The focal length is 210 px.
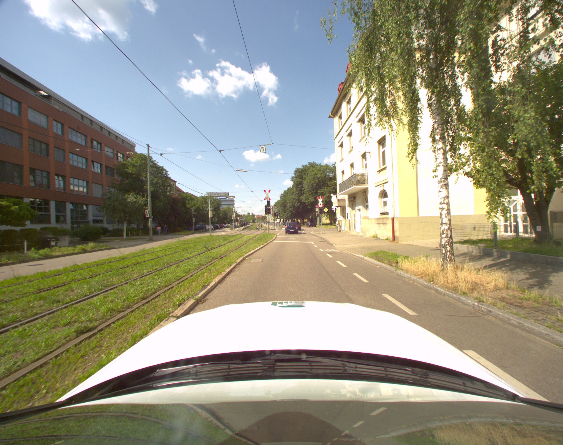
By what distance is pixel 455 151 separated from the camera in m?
4.63

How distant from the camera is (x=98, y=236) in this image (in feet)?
79.3

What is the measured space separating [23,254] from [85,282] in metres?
11.5

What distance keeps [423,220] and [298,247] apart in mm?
8110

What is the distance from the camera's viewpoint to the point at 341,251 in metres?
11.0

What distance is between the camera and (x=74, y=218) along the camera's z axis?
3642 cm

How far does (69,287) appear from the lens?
5205mm

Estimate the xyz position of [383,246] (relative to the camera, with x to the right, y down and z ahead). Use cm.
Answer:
(528, 134, 1131)

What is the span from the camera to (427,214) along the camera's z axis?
43.9ft

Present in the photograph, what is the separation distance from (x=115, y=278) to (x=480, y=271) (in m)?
9.55

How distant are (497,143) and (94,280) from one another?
31.7 feet

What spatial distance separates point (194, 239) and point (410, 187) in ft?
59.1

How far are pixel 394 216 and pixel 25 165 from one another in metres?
45.7

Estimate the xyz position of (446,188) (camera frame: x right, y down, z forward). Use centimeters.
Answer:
(398, -80, 521)

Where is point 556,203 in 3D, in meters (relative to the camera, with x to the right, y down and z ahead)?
(13.25, -0.87, 10.29)

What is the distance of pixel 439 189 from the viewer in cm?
526

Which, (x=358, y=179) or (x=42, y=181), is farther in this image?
(x=42, y=181)

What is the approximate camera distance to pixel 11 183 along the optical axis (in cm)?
2715

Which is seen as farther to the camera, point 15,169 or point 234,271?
point 15,169

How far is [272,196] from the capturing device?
2525 cm

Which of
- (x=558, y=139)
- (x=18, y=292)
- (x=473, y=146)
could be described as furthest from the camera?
(x=558, y=139)

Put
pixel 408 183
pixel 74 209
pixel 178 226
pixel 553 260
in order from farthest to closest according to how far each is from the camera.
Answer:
pixel 178 226
pixel 74 209
pixel 408 183
pixel 553 260

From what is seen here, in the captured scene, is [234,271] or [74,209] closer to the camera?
[234,271]
